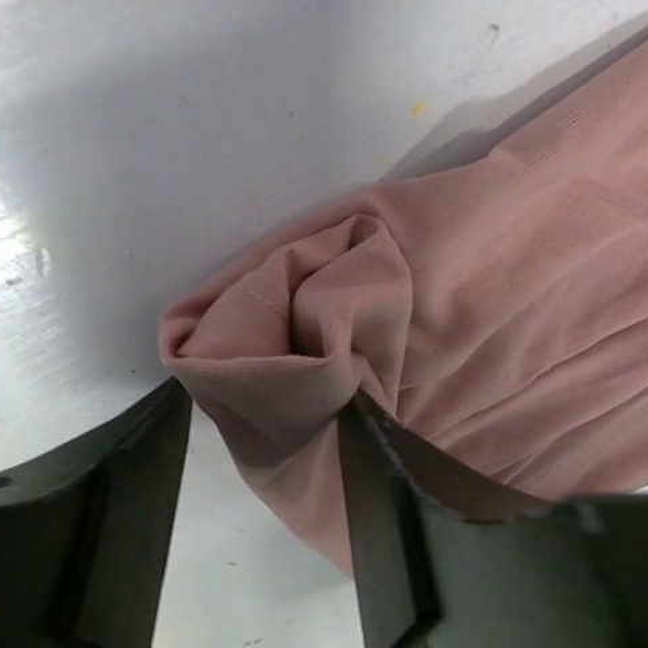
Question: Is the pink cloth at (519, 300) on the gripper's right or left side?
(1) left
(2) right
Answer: 2

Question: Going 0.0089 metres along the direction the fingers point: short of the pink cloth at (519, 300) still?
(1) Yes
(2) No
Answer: 1

